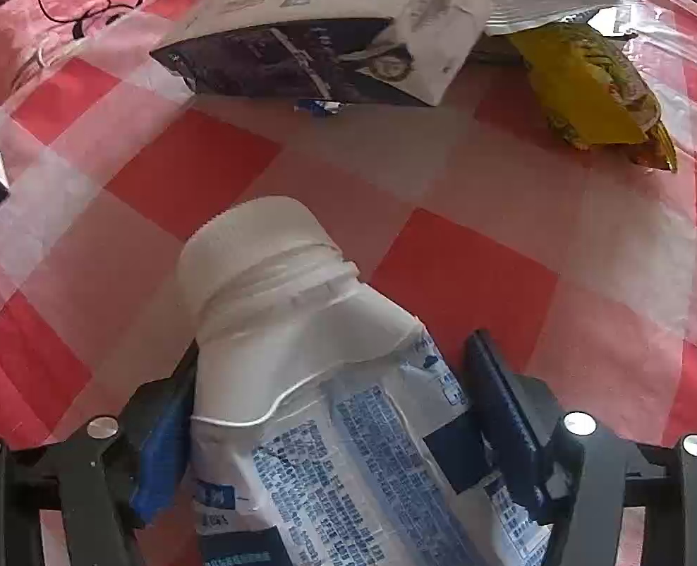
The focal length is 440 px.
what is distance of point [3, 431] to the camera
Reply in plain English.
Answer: 11.0 cm from the camera.
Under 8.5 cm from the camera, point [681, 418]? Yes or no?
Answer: no
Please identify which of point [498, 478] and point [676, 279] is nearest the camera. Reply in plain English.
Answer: The nearer one is point [498, 478].
